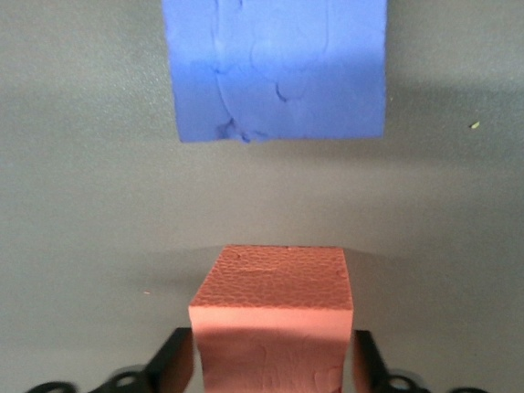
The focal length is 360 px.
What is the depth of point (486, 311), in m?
0.182
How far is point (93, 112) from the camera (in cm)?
16.0
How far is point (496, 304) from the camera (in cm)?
18.0
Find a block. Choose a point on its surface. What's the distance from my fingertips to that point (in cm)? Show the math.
Where the fingertips would meet: pixel (272, 357), depth ≈ 16.4 cm
Block: pixel (270, 311), depth ≈ 12.3 cm
Ahead = object depth - fingertip depth = 12.3 - 16.4 = -4.1 cm
Right of the fingertips ≈ 0.2 cm
Down from the fingertips ≈ -3.2 cm
Distance = √(ahead² + right² + down²) = √((-4.1)² + 0.2² + (-3.2)²) = 5.2 cm
